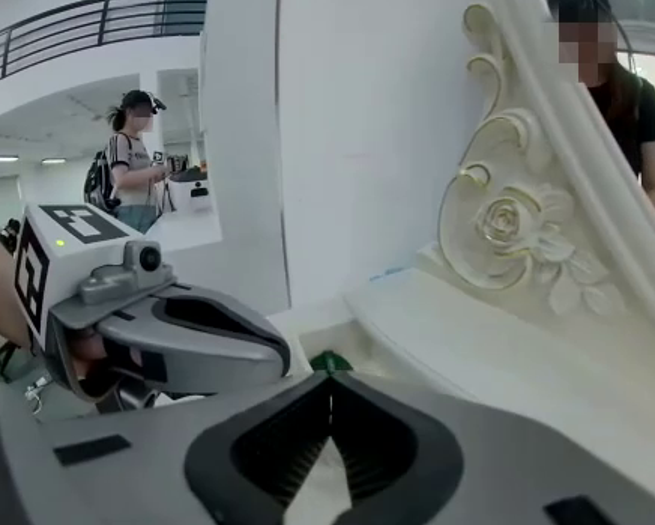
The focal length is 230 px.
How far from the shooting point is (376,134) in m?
0.38

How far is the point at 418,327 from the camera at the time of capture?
0.20 m

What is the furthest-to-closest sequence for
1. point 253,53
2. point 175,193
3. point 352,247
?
point 175,193 → point 253,53 → point 352,247

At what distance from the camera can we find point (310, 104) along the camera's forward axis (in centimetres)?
54.2

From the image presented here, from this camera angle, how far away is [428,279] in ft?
0.94

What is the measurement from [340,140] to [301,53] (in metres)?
0.35

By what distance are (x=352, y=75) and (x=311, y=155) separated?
25.0cm

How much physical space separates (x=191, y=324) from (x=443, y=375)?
173mm

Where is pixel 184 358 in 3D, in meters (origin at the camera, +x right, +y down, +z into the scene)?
(-0.070, 0.047, 0.096)

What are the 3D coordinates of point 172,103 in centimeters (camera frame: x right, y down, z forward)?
(-206.0, -207.6, 228.2)

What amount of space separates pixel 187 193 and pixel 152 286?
215.3 centimetres

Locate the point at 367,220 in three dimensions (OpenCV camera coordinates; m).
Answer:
(0.081, -0.086, 0.452)

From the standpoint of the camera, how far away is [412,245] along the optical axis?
0.36 meters

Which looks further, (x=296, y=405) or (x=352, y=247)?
(x=352, y=247)

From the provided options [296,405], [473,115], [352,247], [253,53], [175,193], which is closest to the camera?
[296,405]

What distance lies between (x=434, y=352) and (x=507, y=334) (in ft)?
0.29

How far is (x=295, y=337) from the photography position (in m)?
0.22

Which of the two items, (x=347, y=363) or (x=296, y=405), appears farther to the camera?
(x=347, y=363)

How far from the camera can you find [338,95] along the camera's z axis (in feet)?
1.43

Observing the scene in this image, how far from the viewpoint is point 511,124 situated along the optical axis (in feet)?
0.50

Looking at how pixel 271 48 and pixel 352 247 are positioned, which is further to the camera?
pixel 271 48

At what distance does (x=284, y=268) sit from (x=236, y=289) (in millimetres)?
222

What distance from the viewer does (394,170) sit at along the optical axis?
360 millimetres
